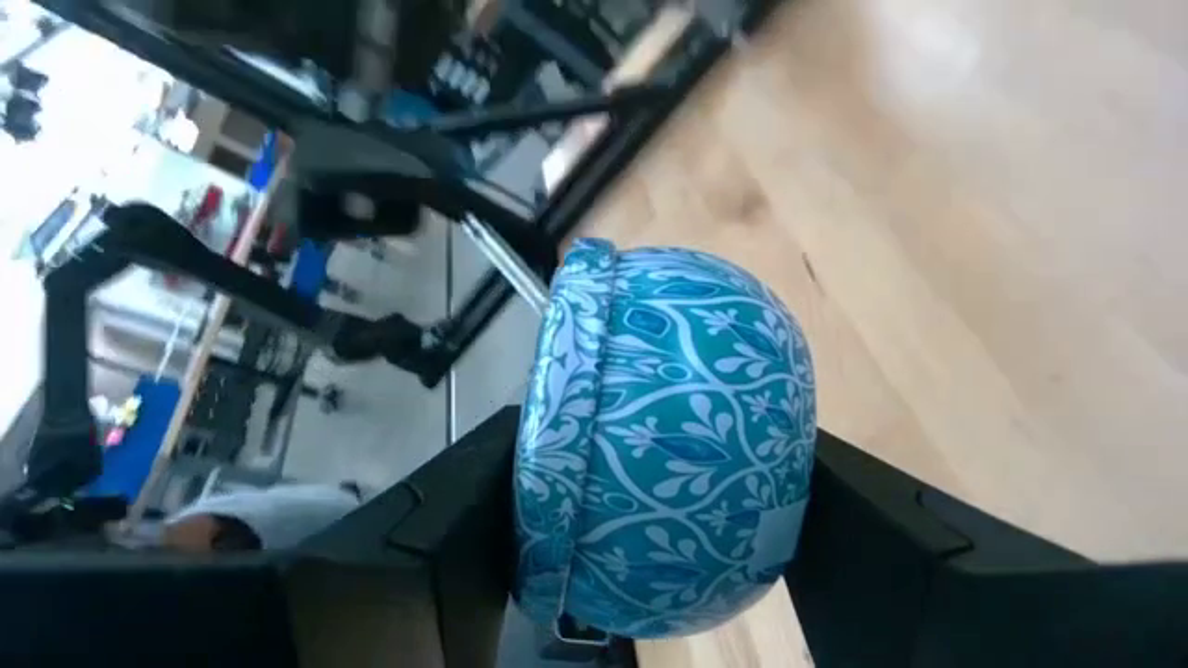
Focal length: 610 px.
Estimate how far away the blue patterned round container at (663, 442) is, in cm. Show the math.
Physical size ≈ 3.9 cm
Edges: (517, 430), (814, 463)
Size in the image = √((814 - 517)² + (463 - 430)²) = 299 px
Distance = focal length · physical size / size in the image = 610 · 3.9 / 299 = 8.0 cm
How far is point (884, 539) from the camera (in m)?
0.066
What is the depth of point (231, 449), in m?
3.418
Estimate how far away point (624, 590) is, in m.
0.078
